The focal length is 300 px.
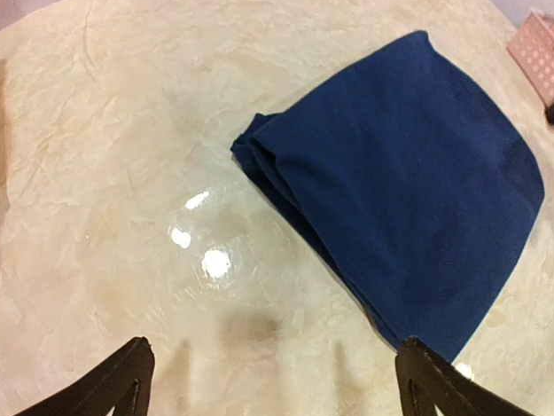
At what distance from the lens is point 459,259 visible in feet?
0.616

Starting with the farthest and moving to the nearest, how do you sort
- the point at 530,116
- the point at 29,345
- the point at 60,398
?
the point at 530,116 → the point at 29,345 → the point at 60,398

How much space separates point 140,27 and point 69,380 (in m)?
0.304

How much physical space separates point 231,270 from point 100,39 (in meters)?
0.250

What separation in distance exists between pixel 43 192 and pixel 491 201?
34.9 cm

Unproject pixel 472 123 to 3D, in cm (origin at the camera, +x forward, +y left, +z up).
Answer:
(22.4, -17.6, 7.5)

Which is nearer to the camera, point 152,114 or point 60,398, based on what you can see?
point 60,398

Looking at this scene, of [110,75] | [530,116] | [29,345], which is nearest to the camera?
[29,345]

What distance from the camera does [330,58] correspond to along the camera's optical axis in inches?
9.91

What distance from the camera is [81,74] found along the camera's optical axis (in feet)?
0.695

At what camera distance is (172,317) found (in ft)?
0.560

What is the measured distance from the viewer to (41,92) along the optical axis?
0.659ft

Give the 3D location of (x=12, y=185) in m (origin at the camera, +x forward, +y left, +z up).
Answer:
(0.174, 0.208, 0.017)

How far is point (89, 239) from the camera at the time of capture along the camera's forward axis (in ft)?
0.575

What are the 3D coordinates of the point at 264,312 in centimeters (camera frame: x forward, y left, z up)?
(18.0, 0.8, -6.5)

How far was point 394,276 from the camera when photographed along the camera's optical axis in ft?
0.590

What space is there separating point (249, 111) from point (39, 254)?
0.621ft

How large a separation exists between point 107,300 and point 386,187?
7.80 inches

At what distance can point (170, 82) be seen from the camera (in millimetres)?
220

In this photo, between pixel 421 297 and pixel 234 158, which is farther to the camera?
pixel 234 158

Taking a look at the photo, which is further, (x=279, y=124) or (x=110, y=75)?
(x=110, y=75)

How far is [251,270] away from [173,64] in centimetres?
18.1

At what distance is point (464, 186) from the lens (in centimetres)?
20.5
